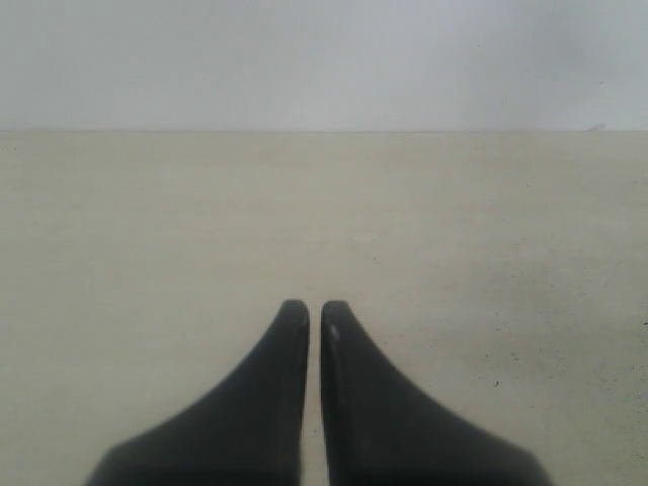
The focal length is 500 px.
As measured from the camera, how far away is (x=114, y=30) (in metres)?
0.609

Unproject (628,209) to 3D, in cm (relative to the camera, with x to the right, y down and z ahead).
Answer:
(31.0, -1.2, 51.0)

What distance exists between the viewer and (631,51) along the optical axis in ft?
2.002

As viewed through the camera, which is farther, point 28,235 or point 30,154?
point 30,154

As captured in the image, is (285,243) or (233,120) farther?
(233,120)

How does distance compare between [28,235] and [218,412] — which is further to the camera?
[28,235]

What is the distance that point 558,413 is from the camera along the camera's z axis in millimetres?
314

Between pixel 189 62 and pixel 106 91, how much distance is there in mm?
120

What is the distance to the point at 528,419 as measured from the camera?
0.311 m

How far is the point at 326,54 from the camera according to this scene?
0.620 m

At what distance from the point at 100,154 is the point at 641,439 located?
2.040 feet

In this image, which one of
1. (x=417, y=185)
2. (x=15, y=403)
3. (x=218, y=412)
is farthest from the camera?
(x=417, y=185)

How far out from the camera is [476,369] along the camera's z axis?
1.127ft

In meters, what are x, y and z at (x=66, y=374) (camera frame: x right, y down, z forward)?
(-0.176, 0.106, 0.346)

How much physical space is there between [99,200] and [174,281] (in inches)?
7.01

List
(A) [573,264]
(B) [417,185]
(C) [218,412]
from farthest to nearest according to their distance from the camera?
(B) [417,185], (A) [573,264], (C) [218,412]

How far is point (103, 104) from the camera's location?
66.6cm

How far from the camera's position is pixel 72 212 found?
52.4 cm

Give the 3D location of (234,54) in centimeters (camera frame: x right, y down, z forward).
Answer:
(-10.9, -20.7, 62.2)

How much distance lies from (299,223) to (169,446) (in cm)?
43.5

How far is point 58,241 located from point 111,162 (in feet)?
0.556

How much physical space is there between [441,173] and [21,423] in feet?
1.511

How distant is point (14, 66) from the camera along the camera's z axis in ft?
2.083
